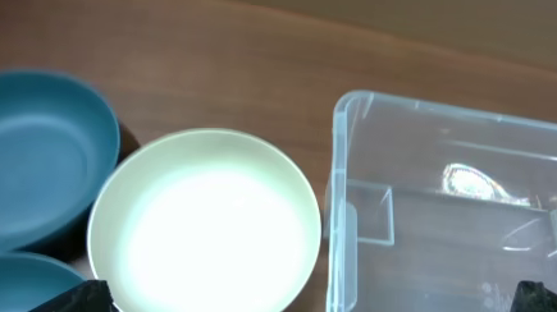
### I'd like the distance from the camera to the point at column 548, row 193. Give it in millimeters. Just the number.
445

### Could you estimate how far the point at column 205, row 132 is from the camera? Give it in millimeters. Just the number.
425

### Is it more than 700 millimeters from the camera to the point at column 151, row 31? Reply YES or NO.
NO

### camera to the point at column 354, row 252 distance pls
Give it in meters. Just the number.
0.415

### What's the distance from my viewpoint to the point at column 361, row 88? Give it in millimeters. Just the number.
544

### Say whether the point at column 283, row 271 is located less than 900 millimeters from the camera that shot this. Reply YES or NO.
YES

